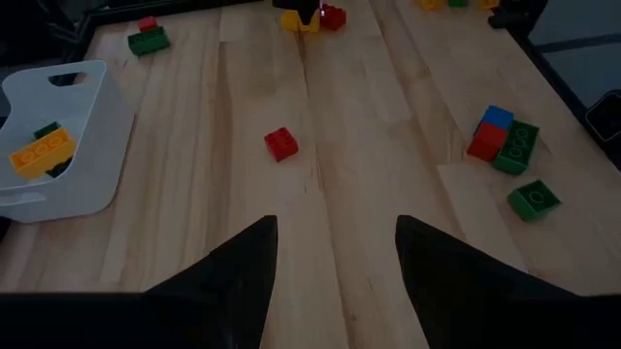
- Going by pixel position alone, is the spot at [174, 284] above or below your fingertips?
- below
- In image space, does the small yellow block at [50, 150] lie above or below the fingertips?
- above
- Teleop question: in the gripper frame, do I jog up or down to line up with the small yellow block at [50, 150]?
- down
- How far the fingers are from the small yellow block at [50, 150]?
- 0.414m
